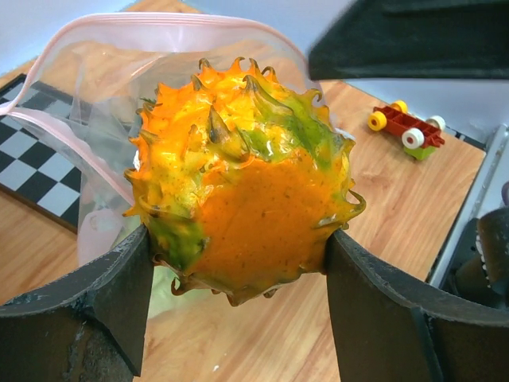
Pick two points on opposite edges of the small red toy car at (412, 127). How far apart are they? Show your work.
True size ≈ 11.0 cm
Edges: (377, 106), (440, 145)
Size in pixels = √((440 − 377)² + (145 − 106)²) = 74 px
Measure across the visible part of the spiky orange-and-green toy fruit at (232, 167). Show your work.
True size ≈ 8.3 cm
Edges: (183, 87), (299, 276)
Size in pixels = √((299 − 183)² + (276 − 87)²) = 222 px
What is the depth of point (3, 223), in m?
0.426
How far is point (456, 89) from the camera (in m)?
0.565
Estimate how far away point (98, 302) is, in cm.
8.3
